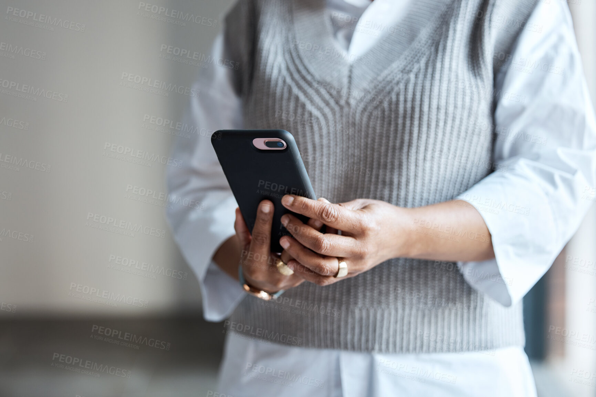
the phone case width across	8cm
distance between the phone case @ 262,174 and the white shirt sleeve @ 207,188	21cm
distance from camera to the phone case	60cm
